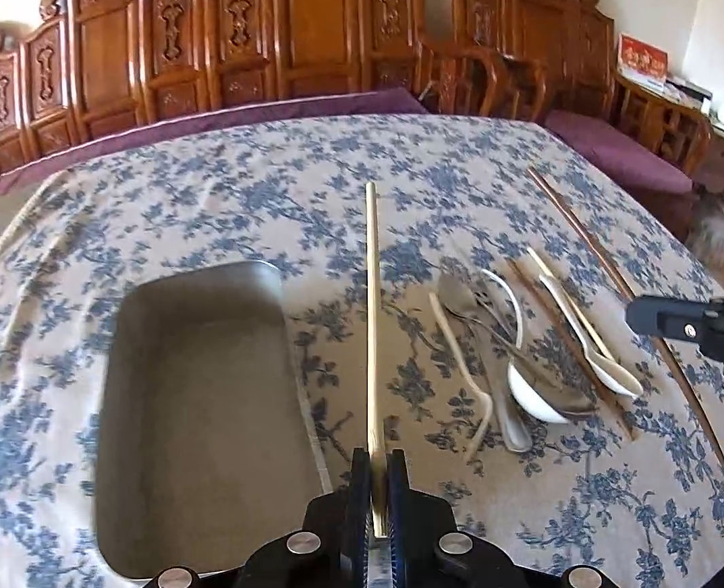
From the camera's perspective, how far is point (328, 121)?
70.6 centimetres

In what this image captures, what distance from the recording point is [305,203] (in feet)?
1.535

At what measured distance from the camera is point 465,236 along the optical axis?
0.426m

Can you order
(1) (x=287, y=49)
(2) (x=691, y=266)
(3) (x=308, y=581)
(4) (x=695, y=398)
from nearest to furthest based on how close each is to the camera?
(3) (x=308, y=581) → (4) (x=695, y=398) → (2) (x=691, y=266) → (1) (x=287, y=49)

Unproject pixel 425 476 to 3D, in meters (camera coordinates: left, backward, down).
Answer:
(-0.038, -0.230, 0.109)

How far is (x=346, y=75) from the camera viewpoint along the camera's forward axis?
124.4 cm

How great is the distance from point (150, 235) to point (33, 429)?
251 millimetres

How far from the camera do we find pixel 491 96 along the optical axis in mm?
824

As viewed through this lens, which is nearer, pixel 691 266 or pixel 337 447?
pixel 337 447

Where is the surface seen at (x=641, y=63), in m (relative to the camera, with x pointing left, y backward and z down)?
(-1.156, -1.282, -1.060)

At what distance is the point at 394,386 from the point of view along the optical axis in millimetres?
281

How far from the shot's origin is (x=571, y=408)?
0.790 ft

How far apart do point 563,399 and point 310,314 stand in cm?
20.3

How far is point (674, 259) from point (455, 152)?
355 mm

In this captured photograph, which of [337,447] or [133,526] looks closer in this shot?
[133,526]

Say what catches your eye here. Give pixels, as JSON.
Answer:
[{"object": "pale chopstick", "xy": [372, 318]}]

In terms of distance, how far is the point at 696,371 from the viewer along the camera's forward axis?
0.964 feet

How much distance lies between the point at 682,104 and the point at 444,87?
34.08 inches
